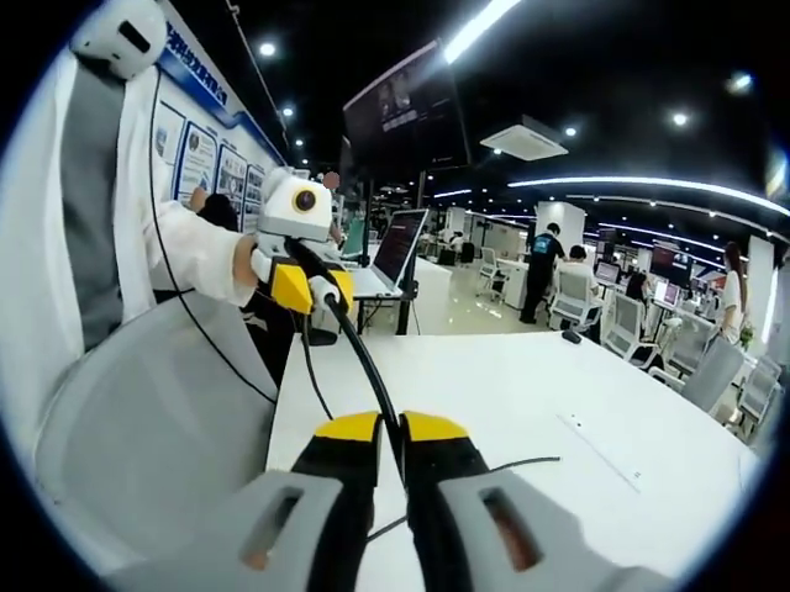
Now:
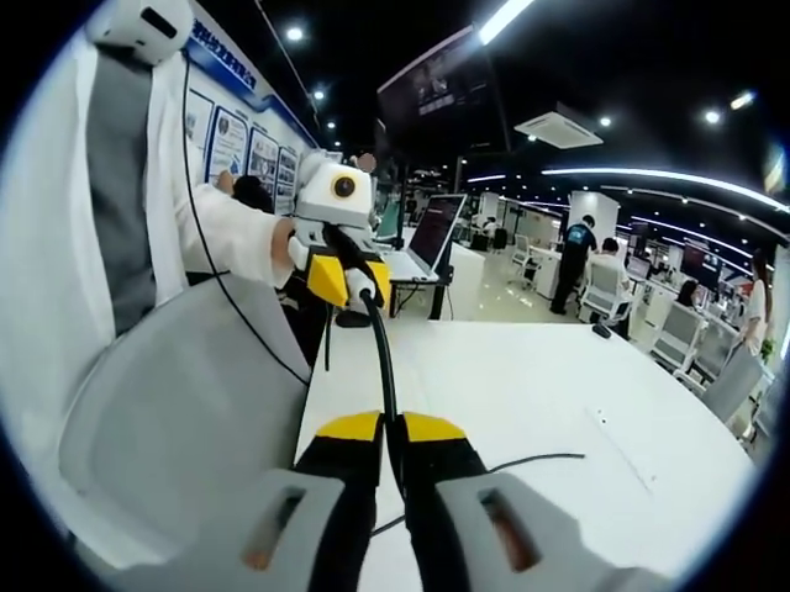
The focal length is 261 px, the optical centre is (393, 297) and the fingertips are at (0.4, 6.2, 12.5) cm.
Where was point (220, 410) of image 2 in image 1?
[188, 428]
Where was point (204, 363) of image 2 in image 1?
[170, 381]
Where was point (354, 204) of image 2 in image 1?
[315, 217]
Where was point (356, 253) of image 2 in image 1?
[318, 263]
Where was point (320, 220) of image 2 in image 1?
[282, 234]
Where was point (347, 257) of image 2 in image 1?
[310, 267]
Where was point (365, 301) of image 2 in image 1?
[331, 306]
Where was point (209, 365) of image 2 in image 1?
[175, 384]
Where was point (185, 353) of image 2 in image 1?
[152, 370]
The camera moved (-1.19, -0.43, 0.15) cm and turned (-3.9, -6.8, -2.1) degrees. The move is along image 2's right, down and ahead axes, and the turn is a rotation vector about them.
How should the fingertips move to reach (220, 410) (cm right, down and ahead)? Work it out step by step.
In image 1: (188, 428)
Lens distortion: too large to triangulate
Depth by eye ≈ 25.2 cm
Right of the camera ≈ -21.7 cm
Down from the camera ≈ 14.1 cm
Offset = (right, down, depth) - fingertips = (-21.7, 14.1, 25.2) - (0.4, 6.2, 12.5) = (-22.1, 7.9, 12.7) cm
Between the fingers? no
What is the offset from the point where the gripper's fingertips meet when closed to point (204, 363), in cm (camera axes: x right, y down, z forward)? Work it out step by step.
In image 1: (170, 381)
Lens distortion: too large to triangulate
Depth by eye ≈ 25.0 cm
Right of the camera ≈ -23.1 cm
Down from the camera ≈ 8.0 cm
Offset = (right, down, depth) - fingertips = (-23.1, 8.0, 25.0) - (0.4, 6.2, 12.5) = (-23.5, 1.8, 12.5) cm
Between the fingers? no
